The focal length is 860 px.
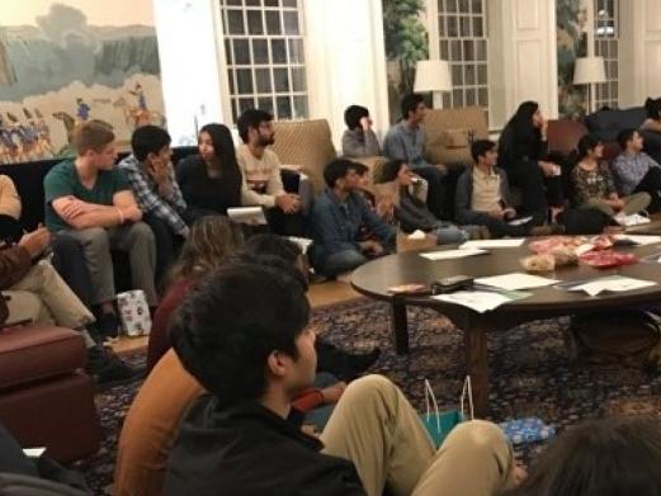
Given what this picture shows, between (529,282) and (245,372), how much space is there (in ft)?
6.69

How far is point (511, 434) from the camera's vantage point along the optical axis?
111 inches

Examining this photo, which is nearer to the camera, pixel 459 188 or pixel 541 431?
pixel 541 431

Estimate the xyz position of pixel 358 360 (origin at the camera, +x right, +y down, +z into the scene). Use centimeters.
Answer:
(10, 39, 298)

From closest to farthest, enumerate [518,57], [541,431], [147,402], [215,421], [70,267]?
[215,421]
[147,402]
[541,431]
[70,267]
[518,57]

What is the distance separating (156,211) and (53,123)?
157 cm

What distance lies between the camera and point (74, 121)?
6.14 m

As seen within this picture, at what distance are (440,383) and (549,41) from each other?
250 inches

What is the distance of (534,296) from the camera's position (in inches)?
119

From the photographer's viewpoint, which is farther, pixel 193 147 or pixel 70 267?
pixel 193 147

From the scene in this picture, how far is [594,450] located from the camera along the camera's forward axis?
1.01 meters

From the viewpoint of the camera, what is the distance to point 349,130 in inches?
283

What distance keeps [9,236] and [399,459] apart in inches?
127

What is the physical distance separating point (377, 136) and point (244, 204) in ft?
7.93

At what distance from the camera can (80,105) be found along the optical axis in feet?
20.2

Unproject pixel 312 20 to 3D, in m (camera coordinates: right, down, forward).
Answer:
(-0.15, -2.00, 7.65)

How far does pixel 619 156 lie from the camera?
738cm

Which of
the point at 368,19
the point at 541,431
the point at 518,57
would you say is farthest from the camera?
the point at 518,57

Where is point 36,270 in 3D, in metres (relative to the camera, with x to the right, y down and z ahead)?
(-1.29, 0.10, 3.86)

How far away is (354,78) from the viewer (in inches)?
304

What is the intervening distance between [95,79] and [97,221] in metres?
2.00

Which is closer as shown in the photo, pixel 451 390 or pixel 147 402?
pixel 147 402

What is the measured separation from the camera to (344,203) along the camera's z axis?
555cm
